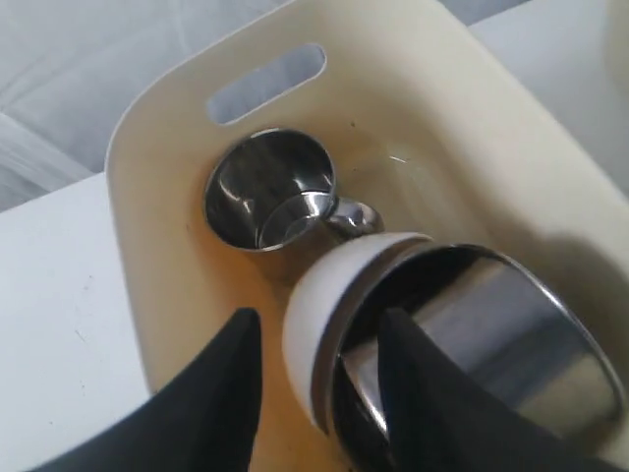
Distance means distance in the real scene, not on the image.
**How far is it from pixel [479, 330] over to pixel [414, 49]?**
Approximately 14.4 centimetres

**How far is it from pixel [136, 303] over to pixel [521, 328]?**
Approximately 15.4 centimetres

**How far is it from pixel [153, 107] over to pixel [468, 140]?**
Approximately 17.1 centimetres

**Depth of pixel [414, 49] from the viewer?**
Approximately 24.9 centimetres

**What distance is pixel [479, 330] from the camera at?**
Approximately 18.3 centimetres

